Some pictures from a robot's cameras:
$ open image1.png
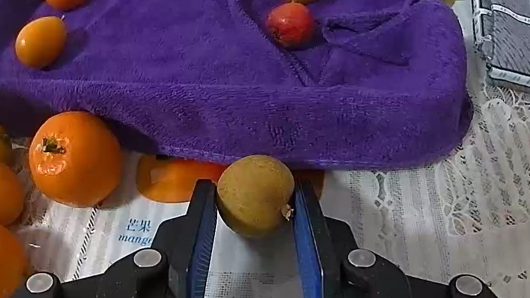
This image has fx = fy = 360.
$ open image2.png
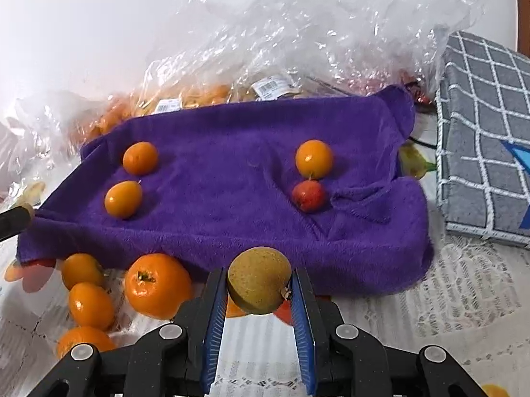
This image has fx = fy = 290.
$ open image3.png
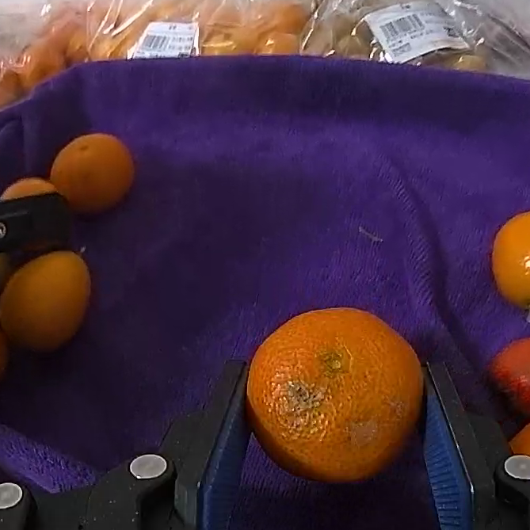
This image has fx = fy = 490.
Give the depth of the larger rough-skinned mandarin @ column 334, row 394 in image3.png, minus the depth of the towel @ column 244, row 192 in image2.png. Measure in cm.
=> -15 centimeters
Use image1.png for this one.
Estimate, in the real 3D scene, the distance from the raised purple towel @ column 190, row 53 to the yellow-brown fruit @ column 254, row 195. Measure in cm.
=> approximately 11 centimeters
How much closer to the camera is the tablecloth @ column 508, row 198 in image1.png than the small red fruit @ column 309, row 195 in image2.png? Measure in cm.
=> 9 centimeters
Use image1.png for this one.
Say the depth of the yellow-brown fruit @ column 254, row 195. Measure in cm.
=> approximately 11 centimeters
